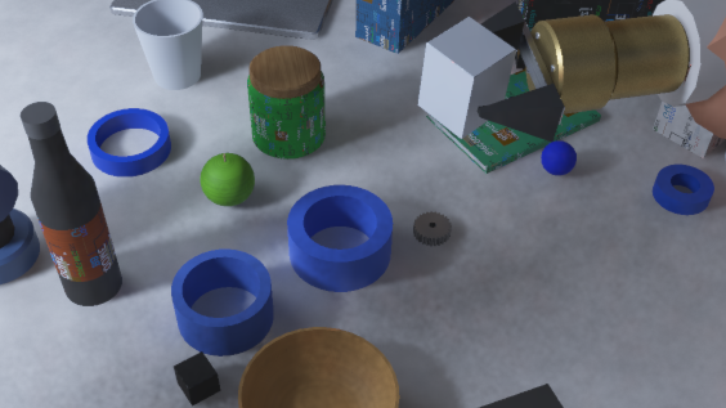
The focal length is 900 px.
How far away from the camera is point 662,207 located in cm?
102.0

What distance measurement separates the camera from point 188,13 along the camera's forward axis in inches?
44.98

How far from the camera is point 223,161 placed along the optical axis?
0.979m

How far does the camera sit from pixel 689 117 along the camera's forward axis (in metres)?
1.063

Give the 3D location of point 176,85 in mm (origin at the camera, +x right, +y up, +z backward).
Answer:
(-237, 150, -1145)

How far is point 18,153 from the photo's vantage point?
106.4 cm

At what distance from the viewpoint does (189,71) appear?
1136mm

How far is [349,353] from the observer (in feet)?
2.768

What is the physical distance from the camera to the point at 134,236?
0.976 meters
